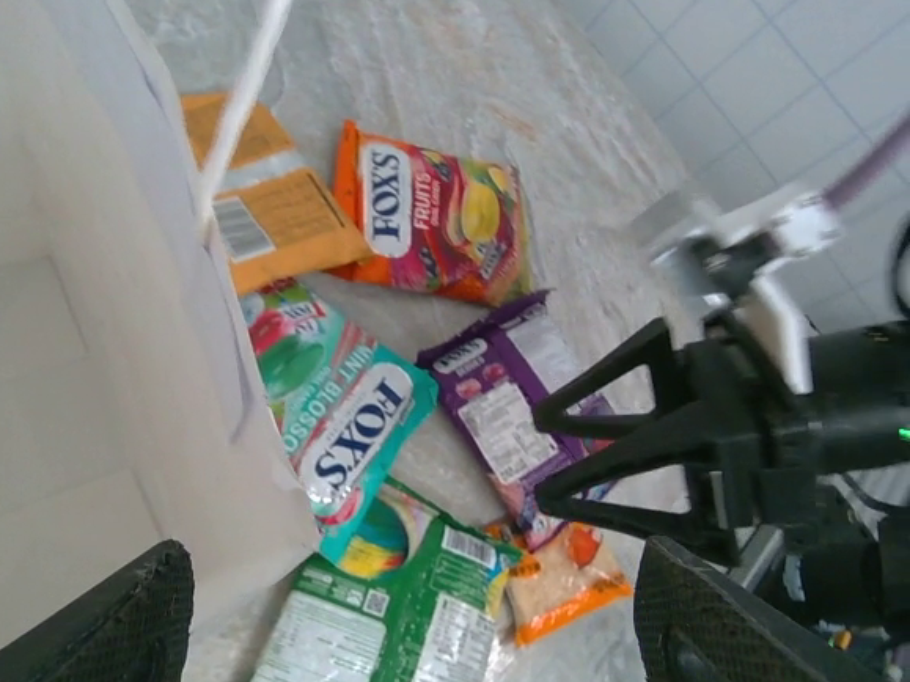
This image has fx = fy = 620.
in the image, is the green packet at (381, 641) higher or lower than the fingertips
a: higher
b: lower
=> b: lower
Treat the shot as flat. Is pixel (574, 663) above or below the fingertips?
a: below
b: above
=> a: below
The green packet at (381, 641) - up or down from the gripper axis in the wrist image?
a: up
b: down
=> b: down
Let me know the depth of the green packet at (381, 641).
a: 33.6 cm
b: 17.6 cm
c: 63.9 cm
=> a: 33.6 cm
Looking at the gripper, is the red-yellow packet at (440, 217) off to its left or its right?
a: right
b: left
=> a: right
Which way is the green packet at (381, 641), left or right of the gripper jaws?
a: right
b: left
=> b: left
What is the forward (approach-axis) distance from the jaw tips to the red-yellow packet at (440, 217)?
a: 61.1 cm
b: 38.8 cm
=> b: 38.8 cm
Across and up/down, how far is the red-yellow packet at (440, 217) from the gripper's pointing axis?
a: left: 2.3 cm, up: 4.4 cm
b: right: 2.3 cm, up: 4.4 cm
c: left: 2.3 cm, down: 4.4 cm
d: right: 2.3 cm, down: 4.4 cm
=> d: right: 2.3 cm, down: 4.4 cm
